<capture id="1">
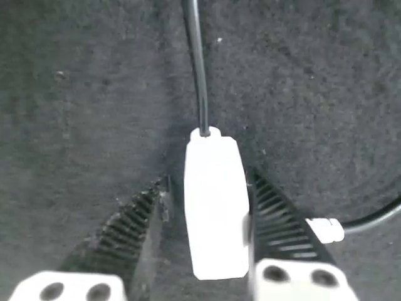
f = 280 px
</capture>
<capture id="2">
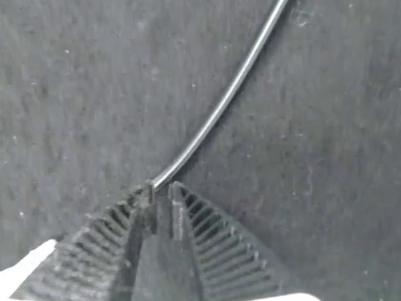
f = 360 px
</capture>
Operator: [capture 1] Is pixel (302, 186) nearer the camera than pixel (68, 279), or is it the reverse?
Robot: pixel (68, 279)
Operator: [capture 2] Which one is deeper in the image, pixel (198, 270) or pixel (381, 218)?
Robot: pixel (381, 218)
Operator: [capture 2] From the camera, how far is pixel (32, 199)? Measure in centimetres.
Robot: 13.0 cm
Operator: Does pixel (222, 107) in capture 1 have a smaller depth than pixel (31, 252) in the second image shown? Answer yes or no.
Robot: yes
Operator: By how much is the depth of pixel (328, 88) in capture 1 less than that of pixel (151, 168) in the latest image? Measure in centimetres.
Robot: 2.7 cm
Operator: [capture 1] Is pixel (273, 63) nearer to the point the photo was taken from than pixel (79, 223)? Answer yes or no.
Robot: yes
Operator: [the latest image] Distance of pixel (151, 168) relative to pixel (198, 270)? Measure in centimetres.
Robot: 4.7 cm
